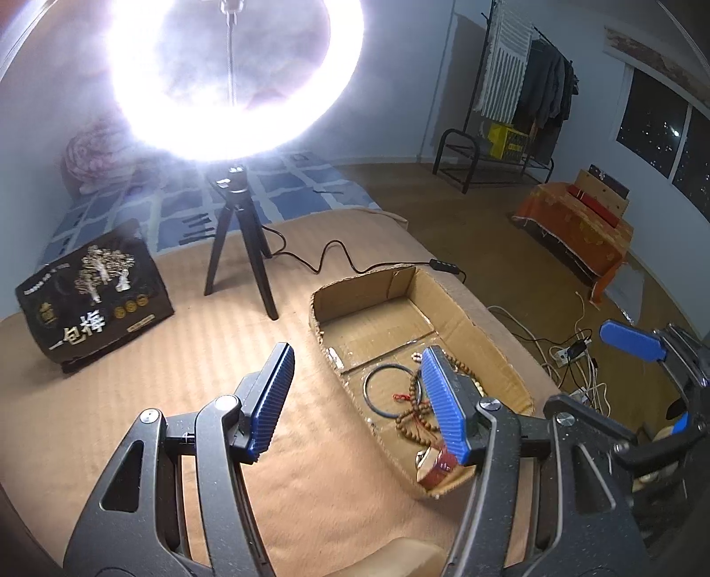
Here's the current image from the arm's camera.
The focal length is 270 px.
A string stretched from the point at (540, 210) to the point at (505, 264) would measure 534 mm.
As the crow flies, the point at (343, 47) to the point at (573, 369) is 1086 mm.
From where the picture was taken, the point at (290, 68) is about 211 mm away.
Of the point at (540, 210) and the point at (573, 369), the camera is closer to the point at (573, 369).
